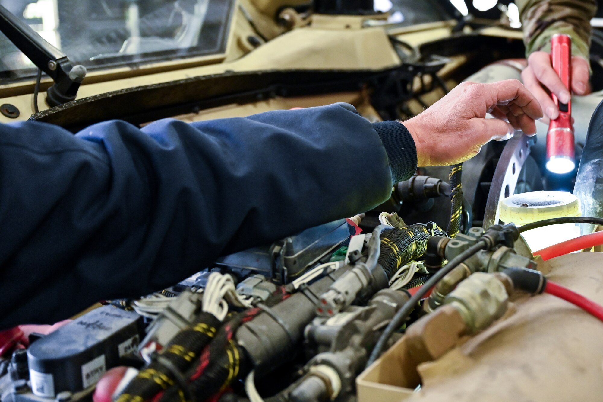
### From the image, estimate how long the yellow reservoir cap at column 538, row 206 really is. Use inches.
~4.3 inches

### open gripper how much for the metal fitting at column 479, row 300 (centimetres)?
~5.1 centimetres

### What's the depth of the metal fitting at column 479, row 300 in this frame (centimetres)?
~79.8 centimetres

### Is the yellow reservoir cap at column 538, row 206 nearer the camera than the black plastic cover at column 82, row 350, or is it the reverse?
The black plastic cover

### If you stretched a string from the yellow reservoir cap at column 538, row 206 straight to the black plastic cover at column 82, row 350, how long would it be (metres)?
~0.621 metres

